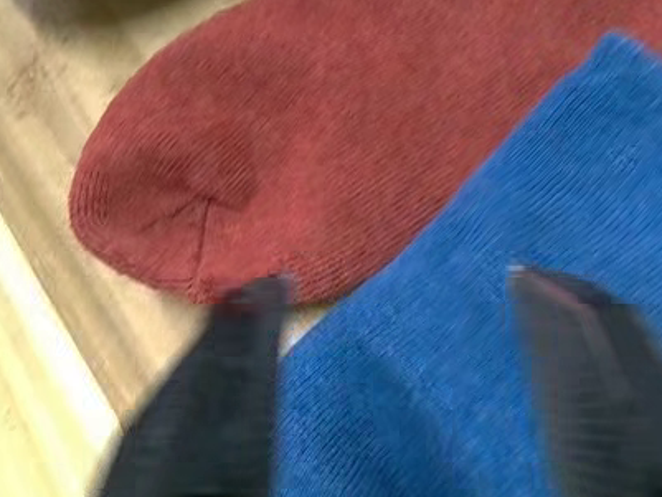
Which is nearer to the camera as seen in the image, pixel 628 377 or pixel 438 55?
pixel 628 377

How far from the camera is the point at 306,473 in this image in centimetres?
12.0

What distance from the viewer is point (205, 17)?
0.596 feet

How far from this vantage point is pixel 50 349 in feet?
0.552

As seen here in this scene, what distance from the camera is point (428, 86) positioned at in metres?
0.155

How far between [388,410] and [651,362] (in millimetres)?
62

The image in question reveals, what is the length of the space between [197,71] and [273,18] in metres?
0.024

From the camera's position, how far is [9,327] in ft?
0.566

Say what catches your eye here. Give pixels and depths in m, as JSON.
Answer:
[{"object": "blue fabric", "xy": [471, 440], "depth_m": 0.122}]

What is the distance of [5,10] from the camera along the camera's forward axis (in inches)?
7.86

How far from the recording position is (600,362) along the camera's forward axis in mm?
73

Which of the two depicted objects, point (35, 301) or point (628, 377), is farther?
point (35, 301)

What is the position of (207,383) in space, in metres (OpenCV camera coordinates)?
(-0.014, 0.015, 0.075)

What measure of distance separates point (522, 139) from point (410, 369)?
0.057 meters

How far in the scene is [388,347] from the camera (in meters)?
0.129

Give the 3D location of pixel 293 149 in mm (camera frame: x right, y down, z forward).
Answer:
(-9, -24, 156)

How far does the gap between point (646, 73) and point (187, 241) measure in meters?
0.112

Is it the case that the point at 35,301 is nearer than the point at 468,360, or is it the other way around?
the point at 468,360
